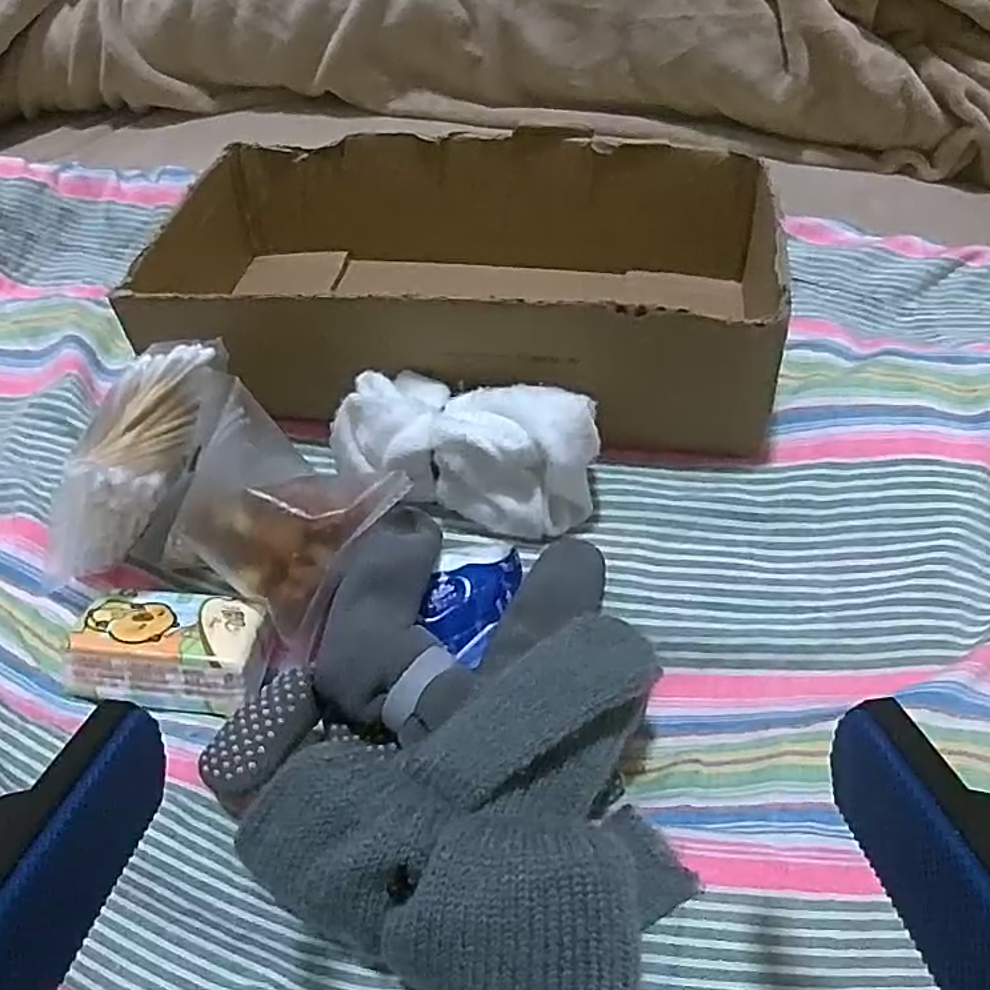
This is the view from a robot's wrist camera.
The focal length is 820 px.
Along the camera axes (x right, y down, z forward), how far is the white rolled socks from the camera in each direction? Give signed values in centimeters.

(-0.8, -0.8, 26.3)

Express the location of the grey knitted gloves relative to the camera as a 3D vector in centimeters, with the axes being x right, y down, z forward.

(0.0, 8.2, 15.7)

